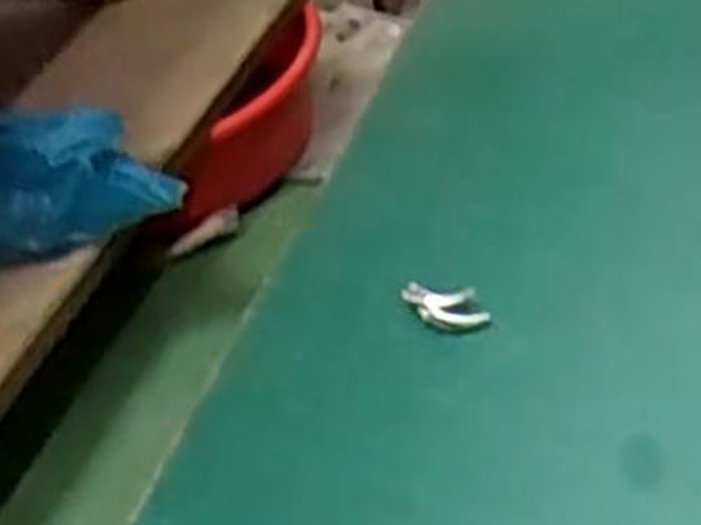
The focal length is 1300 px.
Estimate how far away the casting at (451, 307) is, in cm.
39.5
